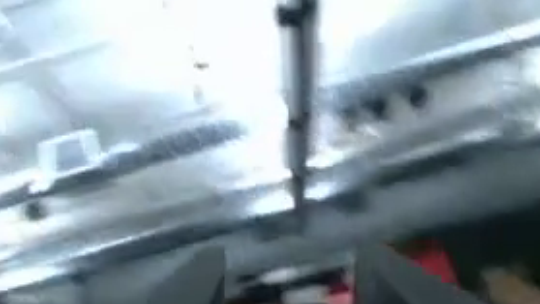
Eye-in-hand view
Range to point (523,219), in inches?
Close to 199.1 inches.
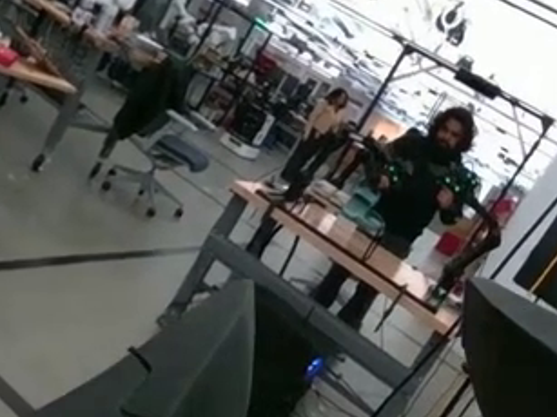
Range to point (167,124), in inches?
Close to 171.7 inches.
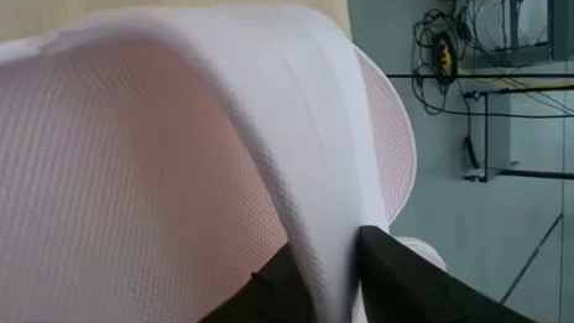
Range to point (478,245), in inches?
Close to 102.8 inches.
